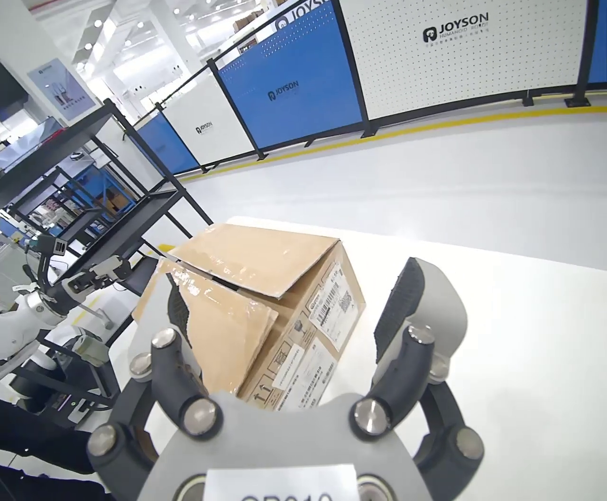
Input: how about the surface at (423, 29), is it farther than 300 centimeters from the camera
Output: No.
